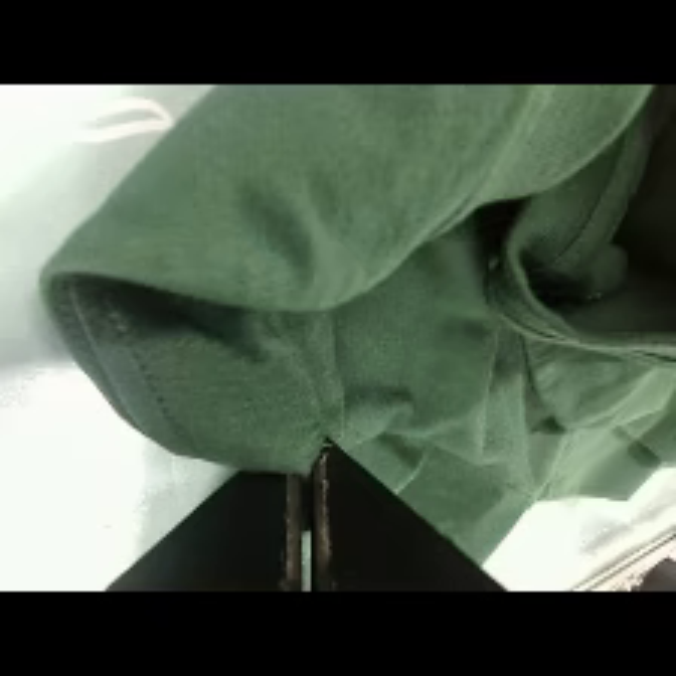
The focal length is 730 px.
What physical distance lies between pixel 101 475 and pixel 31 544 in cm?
2.4

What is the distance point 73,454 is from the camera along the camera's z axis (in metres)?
0.170

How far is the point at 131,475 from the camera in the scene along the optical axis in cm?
18.5

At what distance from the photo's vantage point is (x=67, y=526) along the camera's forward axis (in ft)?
0.598

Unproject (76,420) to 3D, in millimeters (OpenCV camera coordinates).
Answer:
(-54, 16, 165)

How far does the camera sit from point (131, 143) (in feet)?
0.448

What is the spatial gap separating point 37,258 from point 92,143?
2.4 cm

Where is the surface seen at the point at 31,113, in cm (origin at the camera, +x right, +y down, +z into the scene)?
(-4.8, -4.1, 12.4)

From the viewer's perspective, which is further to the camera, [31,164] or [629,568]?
[629,568]

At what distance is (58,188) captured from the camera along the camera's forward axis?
0.133 m

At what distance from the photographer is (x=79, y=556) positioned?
191mm

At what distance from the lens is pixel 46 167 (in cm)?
13.0

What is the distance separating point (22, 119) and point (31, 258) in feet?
0.086

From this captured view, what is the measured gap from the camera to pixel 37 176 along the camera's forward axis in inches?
5.12

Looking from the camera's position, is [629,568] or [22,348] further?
[629,568]

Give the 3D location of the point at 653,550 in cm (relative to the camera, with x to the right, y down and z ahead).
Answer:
(28.9, 17.2, 61.9)

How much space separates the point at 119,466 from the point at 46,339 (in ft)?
0.148

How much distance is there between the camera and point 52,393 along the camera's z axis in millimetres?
157
